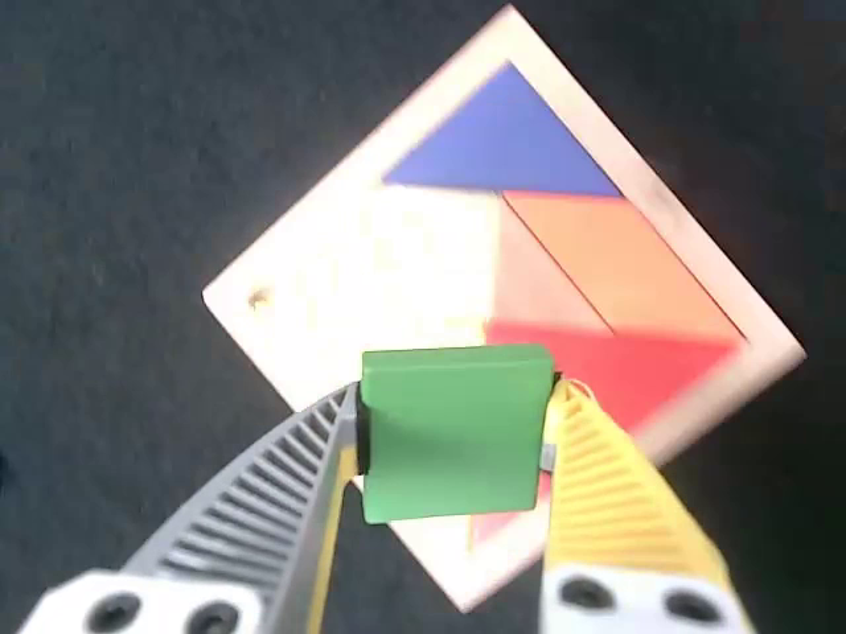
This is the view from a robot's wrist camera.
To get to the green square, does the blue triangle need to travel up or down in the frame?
down

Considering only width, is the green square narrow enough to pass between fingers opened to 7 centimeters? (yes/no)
Yes

